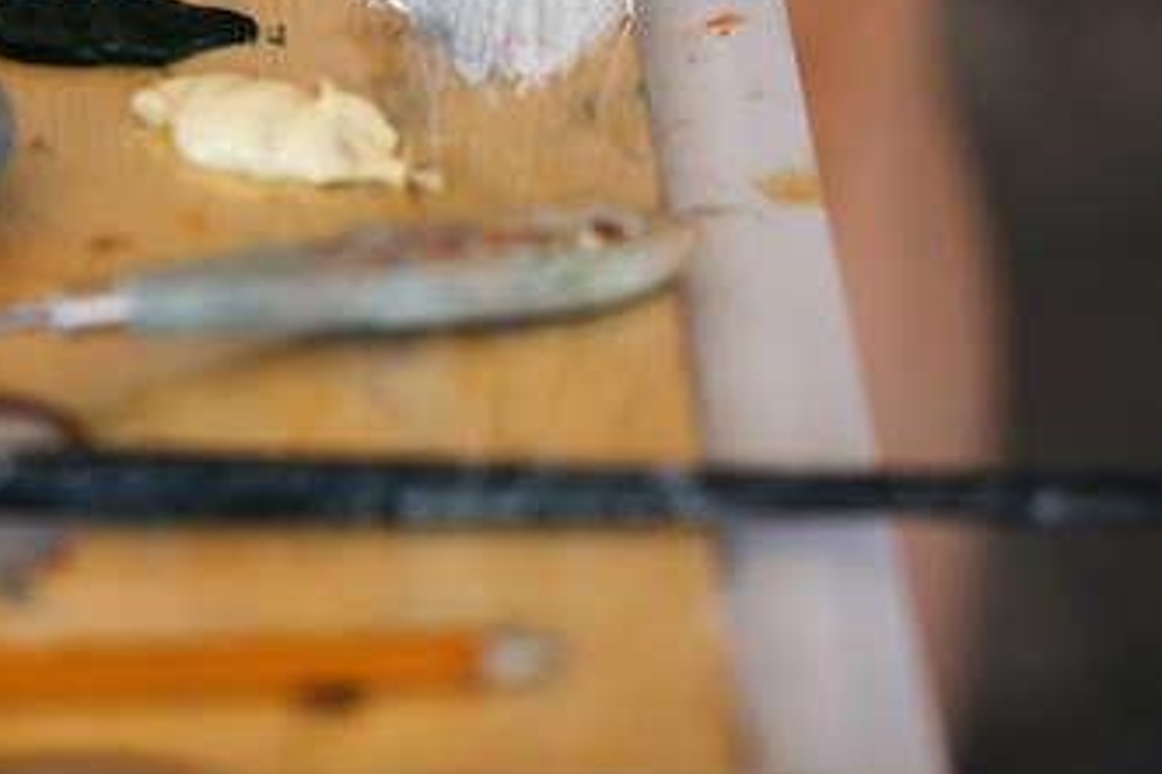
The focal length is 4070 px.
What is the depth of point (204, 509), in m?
0.640
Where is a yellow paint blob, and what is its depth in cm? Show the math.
Pixel: (274, 127)
Edges: (131, 103), (404, 155)
Size in the image = √((404 - 131)² + (155 - 103)²) = 278 px
True size ≈ 4.9 cm
Depth = focal length × true size / size in the image = 4070 × 4.9 / 278 = 71.7 cm
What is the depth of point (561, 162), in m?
0.723
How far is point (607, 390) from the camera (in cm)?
67.8
